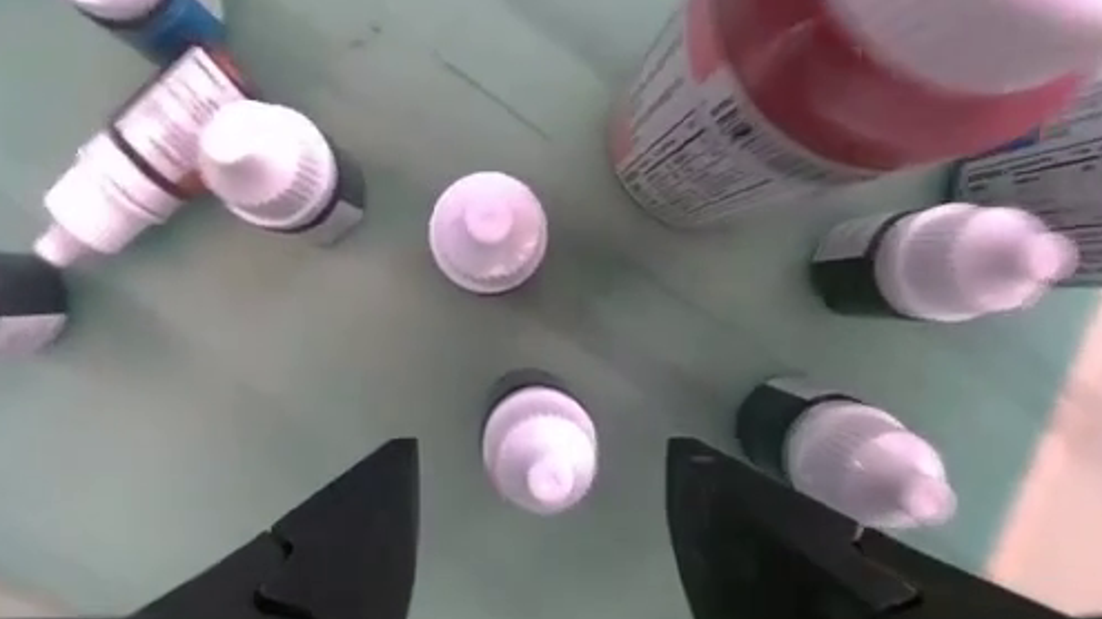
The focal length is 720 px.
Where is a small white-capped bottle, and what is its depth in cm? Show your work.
Location: (951, 261)
Edge pixels: (943, 205), (943, 321)
Apparent size = 321 - 205 = 116 px
Actual size ~ 1.7 cm
Depth = focal length * actual size / apparent size = 720 * 1.7 / 116 = 10.6 cm
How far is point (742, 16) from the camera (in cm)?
7.0
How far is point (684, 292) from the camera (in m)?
0.142
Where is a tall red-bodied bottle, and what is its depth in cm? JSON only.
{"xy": [862, 59], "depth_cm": 6.1}
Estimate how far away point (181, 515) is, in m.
0.146
